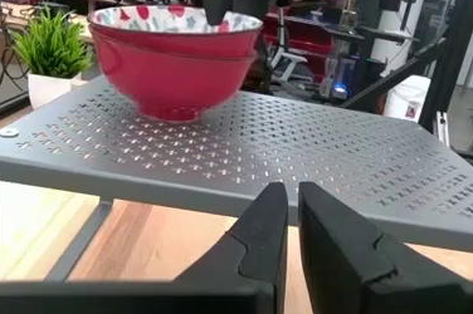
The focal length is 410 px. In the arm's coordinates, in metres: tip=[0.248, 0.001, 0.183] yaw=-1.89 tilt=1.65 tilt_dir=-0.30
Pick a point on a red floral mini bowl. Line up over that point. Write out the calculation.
Red floral mini bowl: pixel (175, 59)
Where the gripper would land: below the picture
Gap right in the picture ≈ -0.063 m
Gap up in the picture ≈ 0.140 m
Picture right, in the arm's axes = (cos(yaw), sin(yaw)) = (cos(-1.89), sin(-1.89)) = (-0.314, -0.949)
Picture up, in the arm's axes = (-sin(yaw), cos(yaw)) = (0.949, -0.314)
Move = gap right × picture right + gap up × picture up = -0.063 × (-0.314, -0.949) + 0.140 × (0.949, -0.314) = (0.153, 0.016) m
Goal = tip + move = (0.248, 0.001) + (0.153, 0.016) = (0.401, 0.017) m
Distance to move = √(0.153² + 0.016²) = 0.154 m
Lined up to begin with (within 0.02 m)? 0.154 ≥ 0.02, so no
